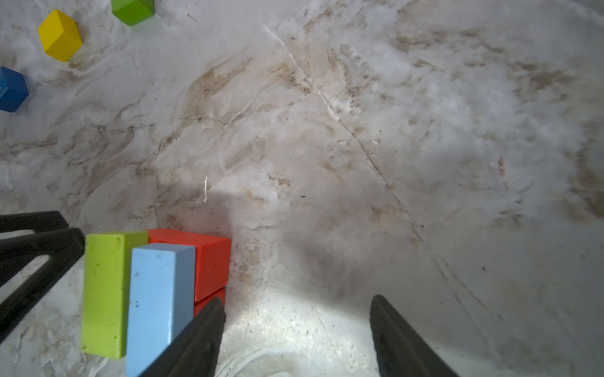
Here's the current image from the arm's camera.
lateral correction for the green block near column 108, row 257 ... 4.0in left
the light blue brick near column 162, row 271 offset left or right of the fingertips ... 2.6in left
the yellow cube alignment move from the tool axis ... 8.4in left / 4.6in up
